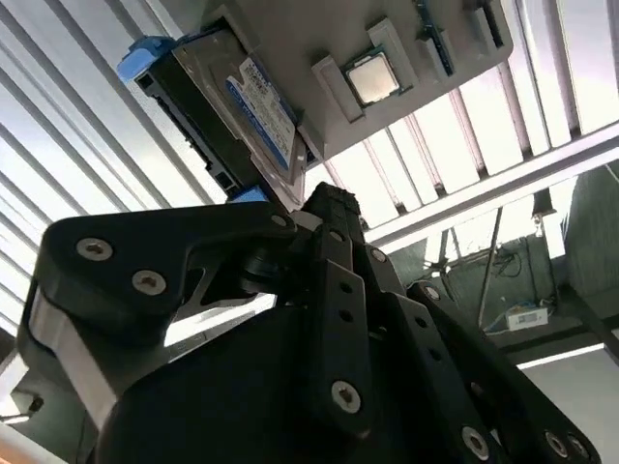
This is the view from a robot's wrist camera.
In this photo, of the surface at (299, 234) and the surface at (113, 296), the more distant one is the surface at (299, 234).
Ranking the surface at (597, 177) and the surface at (381, 118) by depth, the farther comes out as the surface at (597, 177).
The surface at (559, 355) lies at roughly one hundred sixty centimetres from the camera.
